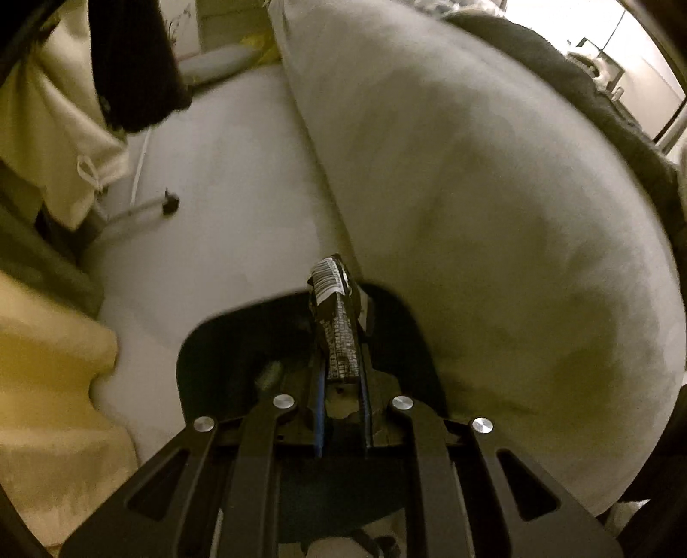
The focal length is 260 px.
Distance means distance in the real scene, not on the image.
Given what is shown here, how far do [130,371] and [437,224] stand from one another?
61.7cm

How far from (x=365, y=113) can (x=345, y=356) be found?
0.353m

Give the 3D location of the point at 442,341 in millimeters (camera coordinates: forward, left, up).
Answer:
(254, -104, -60)

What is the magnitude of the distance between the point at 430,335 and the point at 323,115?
0.477 meters

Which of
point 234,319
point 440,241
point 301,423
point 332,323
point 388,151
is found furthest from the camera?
point 388,151

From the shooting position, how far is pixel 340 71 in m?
0.364

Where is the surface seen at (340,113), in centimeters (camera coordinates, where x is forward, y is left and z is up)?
(39.5, 0.0, 30.2)

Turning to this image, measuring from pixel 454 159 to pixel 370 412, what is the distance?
0.218 m

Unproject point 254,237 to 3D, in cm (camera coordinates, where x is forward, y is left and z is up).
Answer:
(55.1, 18.9, 10.2)

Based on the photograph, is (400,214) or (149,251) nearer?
(400,214)

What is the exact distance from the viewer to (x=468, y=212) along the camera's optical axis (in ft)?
0.652

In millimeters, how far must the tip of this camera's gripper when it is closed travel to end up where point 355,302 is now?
27

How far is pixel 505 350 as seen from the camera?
178mm

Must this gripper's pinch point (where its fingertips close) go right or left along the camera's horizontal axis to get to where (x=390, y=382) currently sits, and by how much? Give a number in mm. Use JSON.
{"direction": "right", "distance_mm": 19}

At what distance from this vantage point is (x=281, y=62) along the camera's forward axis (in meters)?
0.891

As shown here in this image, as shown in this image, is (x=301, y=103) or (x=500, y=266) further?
(x=301, y=103)

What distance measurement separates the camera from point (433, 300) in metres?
0.262

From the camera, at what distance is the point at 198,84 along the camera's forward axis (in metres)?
0.732

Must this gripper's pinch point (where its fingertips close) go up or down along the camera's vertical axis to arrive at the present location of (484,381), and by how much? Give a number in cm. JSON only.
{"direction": "down", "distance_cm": 5.2}

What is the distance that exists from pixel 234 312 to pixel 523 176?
0.845 feet

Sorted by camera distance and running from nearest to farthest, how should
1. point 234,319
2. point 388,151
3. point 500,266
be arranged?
point 500,266 → point 234,319 → point 388,151

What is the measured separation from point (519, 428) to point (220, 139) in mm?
909

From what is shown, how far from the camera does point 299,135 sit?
2.249 ft

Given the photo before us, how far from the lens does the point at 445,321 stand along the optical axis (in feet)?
0.813

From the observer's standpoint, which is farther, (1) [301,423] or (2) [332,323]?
(2) [332,323]

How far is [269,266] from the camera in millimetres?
532

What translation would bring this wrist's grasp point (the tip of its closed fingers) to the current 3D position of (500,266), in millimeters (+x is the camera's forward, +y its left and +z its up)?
(48, -124, 48)
